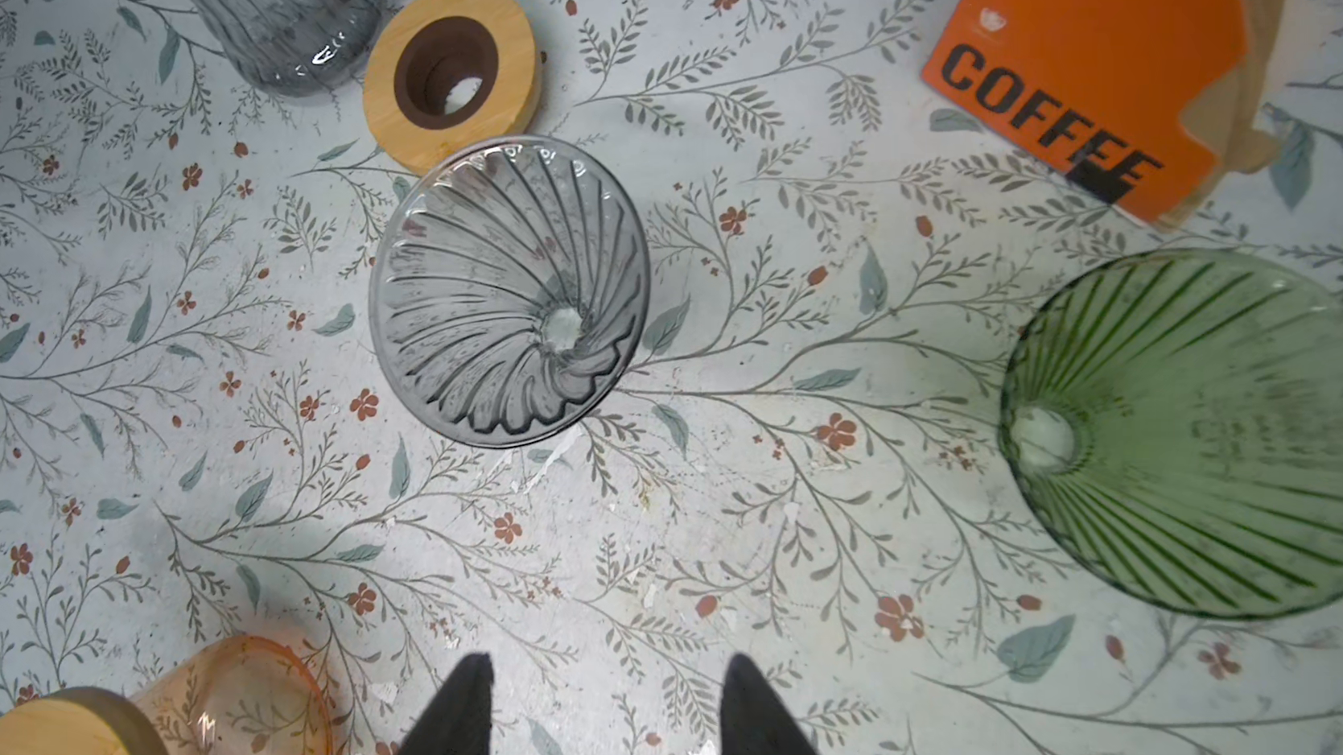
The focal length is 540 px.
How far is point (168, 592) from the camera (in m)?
0.314
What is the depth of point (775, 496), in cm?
24.6
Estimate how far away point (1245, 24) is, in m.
0.154
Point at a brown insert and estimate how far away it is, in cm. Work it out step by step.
Position in the image: (449, 53)
Edges: (411, 122), (480, 24)
Size in the image = sqrt((480 - 411)^2 + (122 - 24)^2) = 120 px
Actual size: about 6.0 cm
Depth = focal length * actual size / size in the image = 540 * 6.0 / 120 = 27.0 cm
